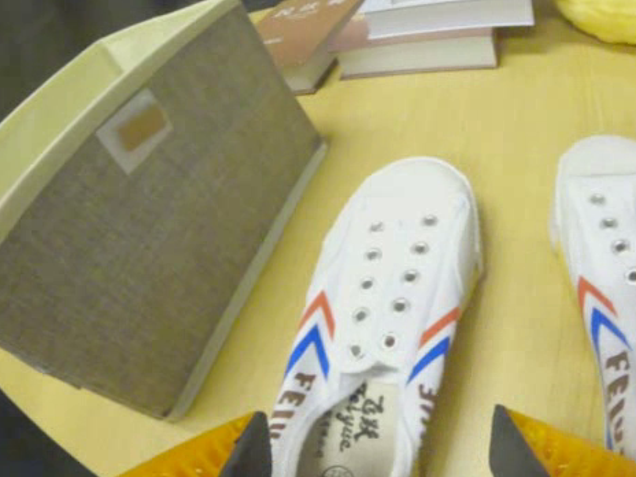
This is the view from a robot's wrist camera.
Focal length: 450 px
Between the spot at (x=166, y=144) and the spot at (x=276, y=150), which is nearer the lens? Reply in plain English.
Comparing how far the spot at (x=276, y=150) and the spot at (x=166, y=144) are from the camera, the nearer is the spot at (x=166, y=144).
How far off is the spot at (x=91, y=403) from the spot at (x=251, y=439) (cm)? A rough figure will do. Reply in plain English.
A straight line from the spot at (x=251, y=439) to the spot at (x=91, y=403) would be 25 cm long.
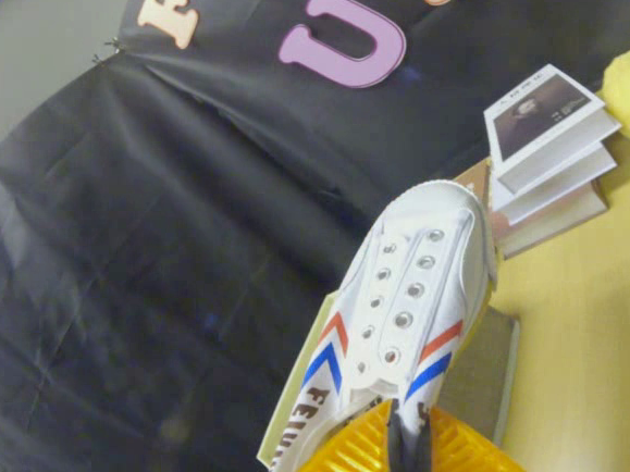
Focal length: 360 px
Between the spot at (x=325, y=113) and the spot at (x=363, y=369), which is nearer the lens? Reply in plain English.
Comparing how far the spot at (x=363, y=369) and the spot at (x=325, y=113) are from the camera, the nearer is the spot at (x=363, y=369).
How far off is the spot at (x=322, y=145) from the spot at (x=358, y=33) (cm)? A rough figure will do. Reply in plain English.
A straight line from the spot at (x=358, y=33) to the spot at (x=322, y=145) would be 44 cm long.
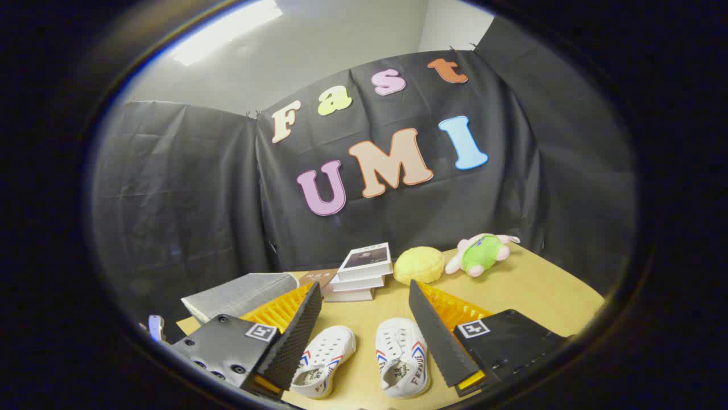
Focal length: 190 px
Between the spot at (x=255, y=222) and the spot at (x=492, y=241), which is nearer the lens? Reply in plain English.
Comparing how far the spot at (x=492, y=241) and the spot at (x=255, y=222) are from the camera, the nearer is the spot at (x=492, y=241).
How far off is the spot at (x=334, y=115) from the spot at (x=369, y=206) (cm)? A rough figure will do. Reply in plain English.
A straight line from the spot at (x=369, y=206) to the spot at (x=334, y=115) would be 72 cm long.
